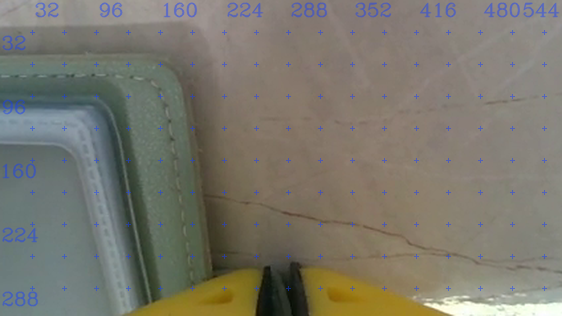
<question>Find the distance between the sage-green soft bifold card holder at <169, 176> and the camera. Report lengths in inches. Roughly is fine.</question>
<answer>3</answer>
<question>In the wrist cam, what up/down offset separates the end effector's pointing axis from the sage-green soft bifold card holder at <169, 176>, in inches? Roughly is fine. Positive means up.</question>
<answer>1</answer>
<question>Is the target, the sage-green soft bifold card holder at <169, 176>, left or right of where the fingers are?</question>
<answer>left</answer>
